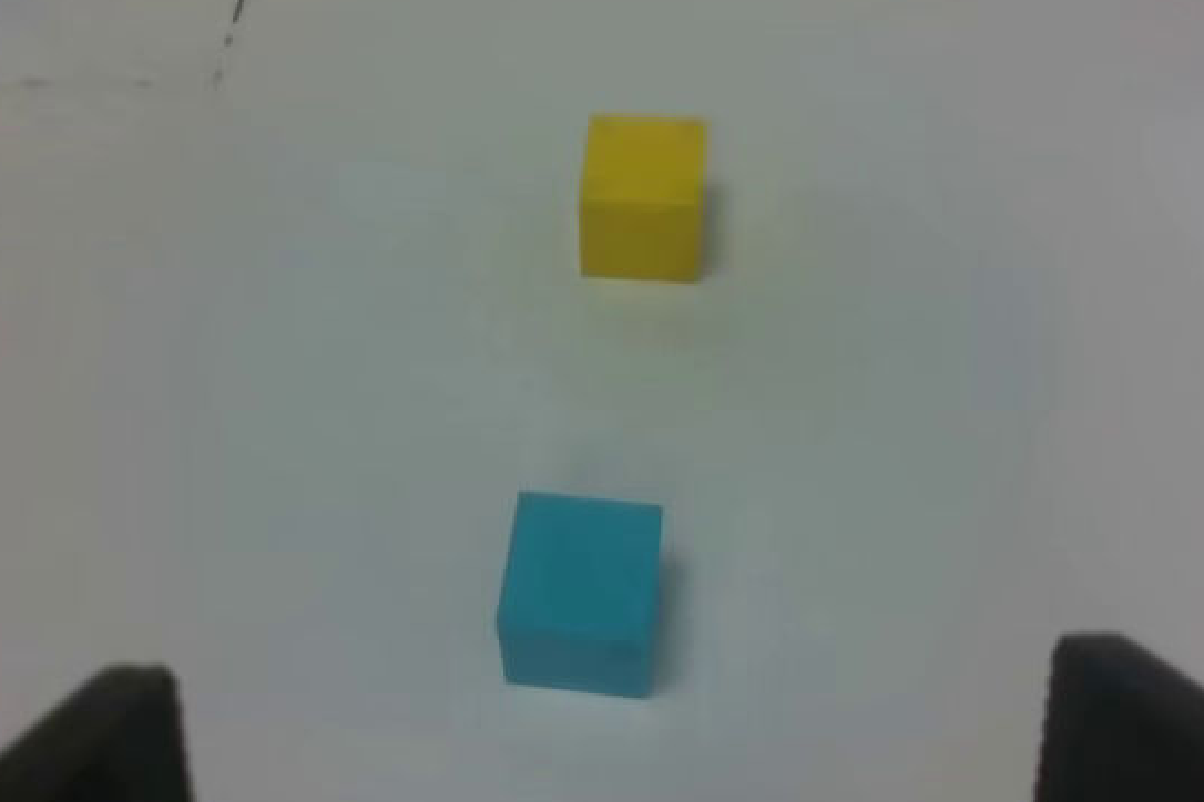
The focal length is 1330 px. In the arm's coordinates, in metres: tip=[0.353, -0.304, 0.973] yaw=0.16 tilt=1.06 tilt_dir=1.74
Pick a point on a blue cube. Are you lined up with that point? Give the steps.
Blue cube: pixel (582, 592)
Where the gripper would land if lowered straight down: below the picture
Error right in the picture ~ 0.001 m
Error up in the picture ~ 0.118 m
Picture right, in the arm's axes = (cos(yaw), sin(yaw)) = (cos(0.16), sin(0.16)) = (0.987, 0.159)
Picture up, in the arm's axes = (-sin(yaw), cos(yaw)) = (-0.159, 0.987)
Move = error right * picture right + error up * picture up = 0.001 * (0.987, 0.159) + 0.118 * (-0.159, 0.987) = (-0.018, 0.117) m
Target = tip + move = (0.353, -0.304) + (-0.018, 0.117) = (0.335, -0.187) m
Distance to move = sqrt((-0.018)**2 + 0.117**2) = 0.118 m
Lined up (within 0.02 m)? 0.118 >= 0.02, so no
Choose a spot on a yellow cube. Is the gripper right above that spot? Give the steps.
Yellow cube: pixel (644, 198)
Where the gripper would land if lowered straight down: below the picture
Error right in the picture ~ 0.023 m
Error up in the picture ~ 0.262 m
Picture right, in the arm's axes = (cos(yaw), sin(yaw)) = (cos(0.16), sin(0.16)) = (0.987, 0.159)
Picture up, in the arm's axes = (-sin(yaw), cos(yaw)) = (-0.159, 0.987)
Move = error right * picture right + error up * picture up = 0.023 * (0.987, 0.159) + 0.262 * (-0.159, 0.987) = (-0.019, 0.262) m
Target = tip + move = (0.353, -0.304) + (-0.019, 0.262) = (0.334, -0.042) m
Distance to move = sqrt((-0.019)**2 + 0.262**2) = 0.263 m
Lined up (within 0.02 m)? 0.263 >= 0.02, so no
